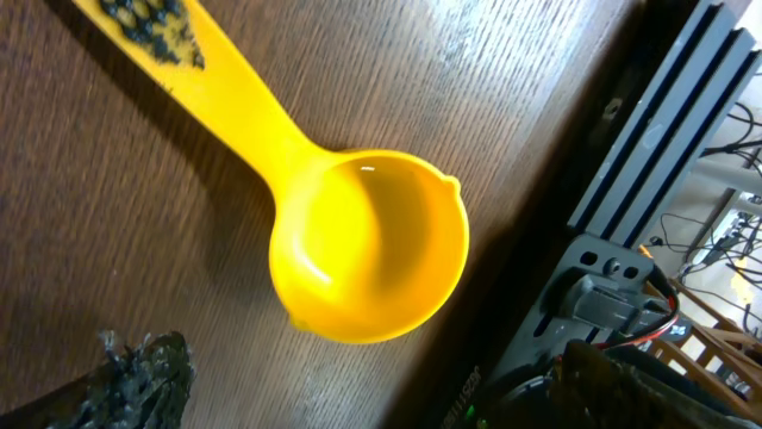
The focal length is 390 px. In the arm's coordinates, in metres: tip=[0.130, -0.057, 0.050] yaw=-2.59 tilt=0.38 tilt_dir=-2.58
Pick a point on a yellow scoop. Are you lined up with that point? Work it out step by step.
Yellow scoop: pixel (369, 242)
Spot straight below the gripper: (321, 248)
Gap right in the image ≈ 0.019 m
Gap up in the image ≈ -0.001 m
Image right, in the arm's axes = (cos(yaw), sin(yaw)) = (cos(-2.59), sin(-2.59)) = (-0.852, -0.524)
Image up, in the arm's axes = (-sin(yaw), cos(yaw)) = (0.524, -0.852)
Move = gap right × image right + gap up × image up = 0.019 × (-0.852, -0.524) + (-0.001) × (0.524, -0.852) = (-0.017, -0.009) m
New position = tip + move = (0.130, -0.057) + (-0.017, -0.009) = (0.113, -0.066) m
Length of the move = √((-0.017)² + (-0.009)²) = 0.019 m
Lined up (within 0.02 m)? 0.019 < 0.02, so yes
